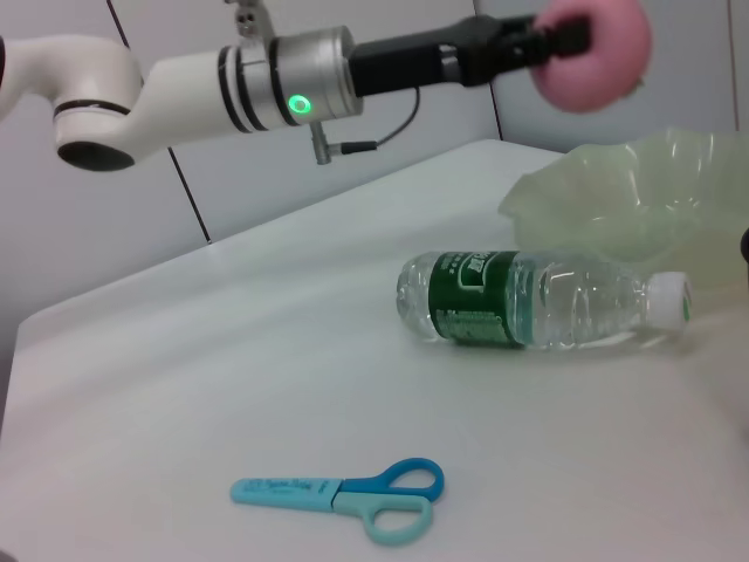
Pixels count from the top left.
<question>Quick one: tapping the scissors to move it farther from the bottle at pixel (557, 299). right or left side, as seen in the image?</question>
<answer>right</answer>
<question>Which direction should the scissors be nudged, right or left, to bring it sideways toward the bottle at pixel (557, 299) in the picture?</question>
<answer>right</answer>
